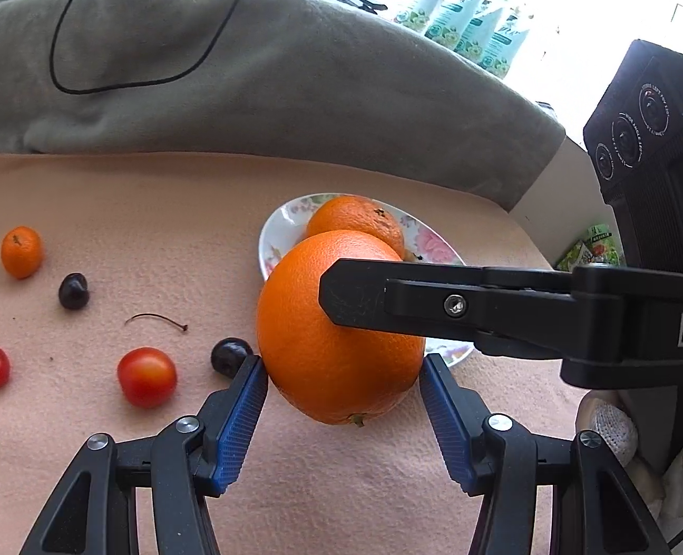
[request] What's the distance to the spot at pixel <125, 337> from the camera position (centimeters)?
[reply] 16.1
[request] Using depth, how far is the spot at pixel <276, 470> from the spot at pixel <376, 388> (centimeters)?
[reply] 8.9
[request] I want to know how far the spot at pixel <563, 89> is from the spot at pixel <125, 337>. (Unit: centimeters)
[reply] 183.3
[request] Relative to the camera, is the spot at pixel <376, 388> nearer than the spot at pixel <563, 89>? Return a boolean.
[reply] True
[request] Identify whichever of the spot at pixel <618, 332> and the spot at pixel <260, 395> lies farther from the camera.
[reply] spot at pixel <260, 395>
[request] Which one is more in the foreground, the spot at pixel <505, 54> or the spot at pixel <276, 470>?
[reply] spot at pixel <276, 470>
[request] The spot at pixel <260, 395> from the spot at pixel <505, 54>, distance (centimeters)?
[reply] 64.3
